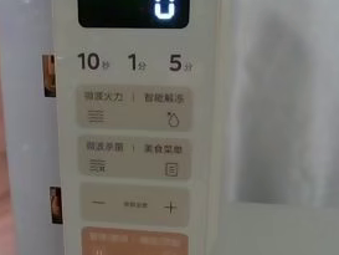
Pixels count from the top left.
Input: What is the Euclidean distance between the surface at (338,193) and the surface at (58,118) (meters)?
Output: 0.443
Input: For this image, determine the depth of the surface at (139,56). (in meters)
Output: 0.235
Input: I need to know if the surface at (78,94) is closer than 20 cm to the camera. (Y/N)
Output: N
